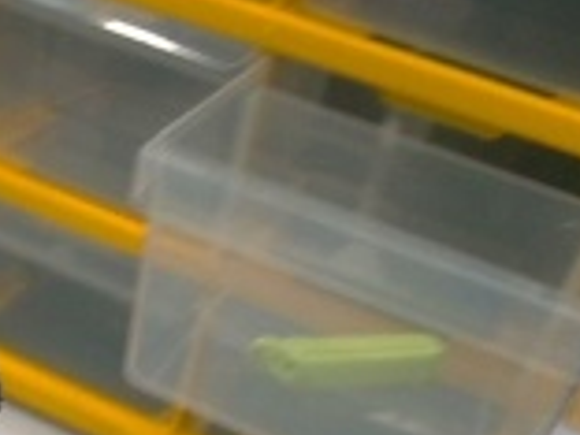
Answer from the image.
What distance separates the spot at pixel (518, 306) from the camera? 18.0 centimeters
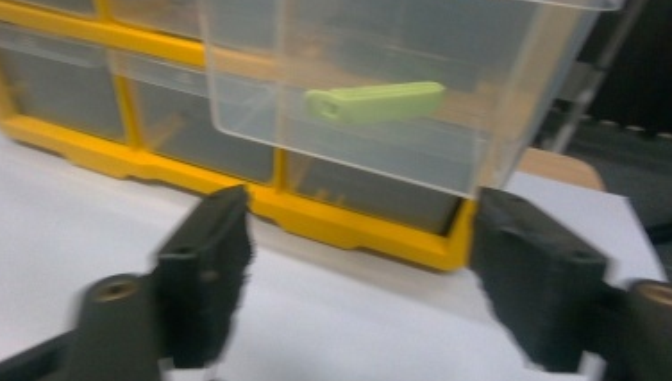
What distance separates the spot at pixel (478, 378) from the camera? 21.2 centimeters
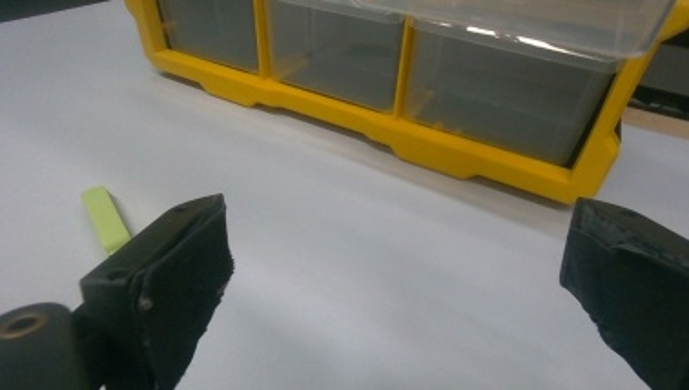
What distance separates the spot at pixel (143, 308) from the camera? 6.5 centimeters
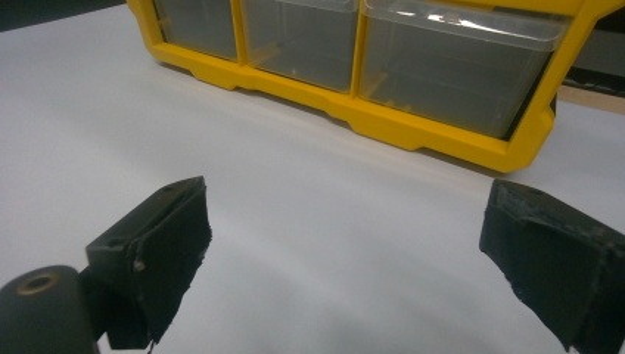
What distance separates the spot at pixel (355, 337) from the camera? 14.8 centimeters
